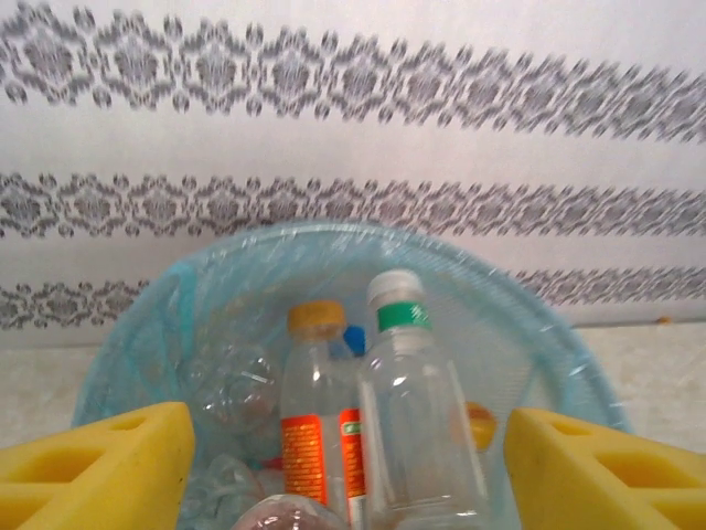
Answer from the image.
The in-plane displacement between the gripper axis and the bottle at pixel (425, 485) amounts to 4cm to the right and 12cm down.
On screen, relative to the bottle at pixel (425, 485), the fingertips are higher.
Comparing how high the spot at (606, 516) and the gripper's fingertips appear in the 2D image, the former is lower.
